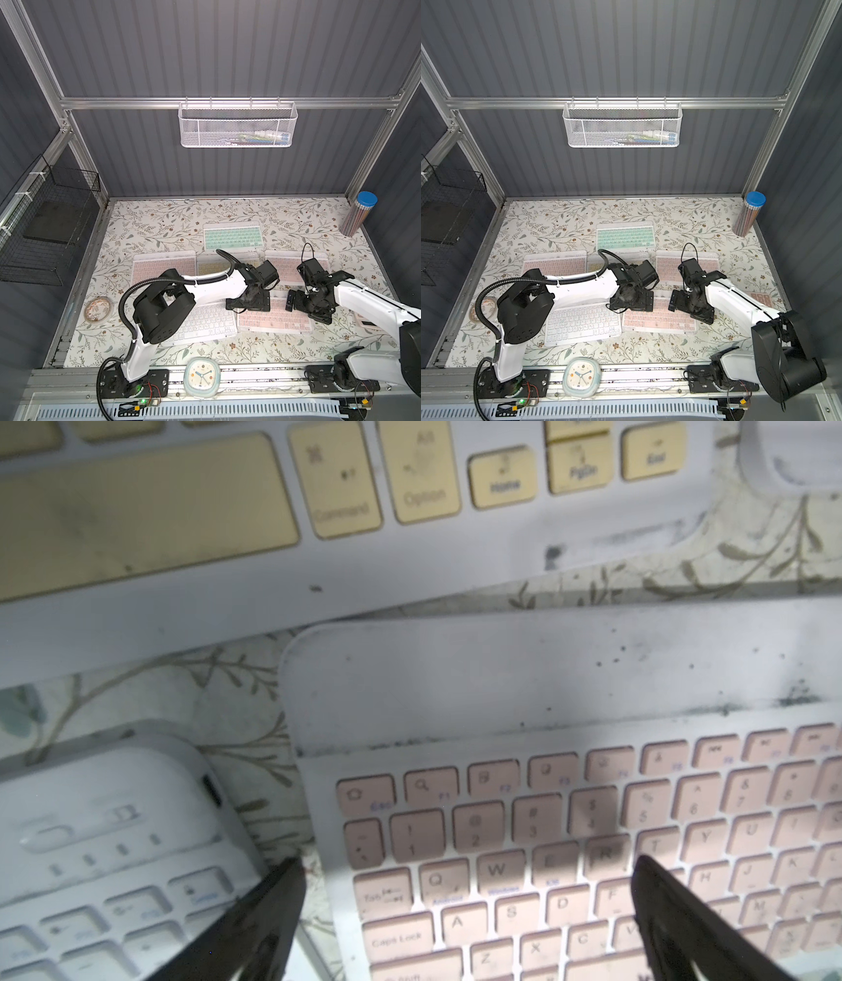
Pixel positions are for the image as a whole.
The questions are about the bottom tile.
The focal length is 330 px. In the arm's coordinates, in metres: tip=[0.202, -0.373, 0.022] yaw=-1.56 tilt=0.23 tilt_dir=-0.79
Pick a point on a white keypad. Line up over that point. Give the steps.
White keypad: pixel (98, 850)
Where the gripper would land: (463, 863)
Error right in the picture: about -0.094 m
Error up in the picture: about 0.014 m
Picture right, in the arm's axes = (cos(yaw), sin(yaw)) = (cos(-1.56), sin(-1.56)) = (0.011, -1.000)
Picture up, in the arm's axes = (-sin(yaw), cos(yaw)) = (1.000, 0.011)
Move = error right * picture right + error up * picture up = -0.094 * (0.011, -1.000) + 0.014 * (1.000, 0.011) = (0.013, 0.094) m
New position = tip + move = (0.202, -0.373) + (0.013, 0.094) = (0.215, -0.279) m
Distance to move = sqrt(0.013^2 + 0.094^2) = 0.095 m
Lined up already (within 0.02 m)? 0.095 >= 0.02, so no
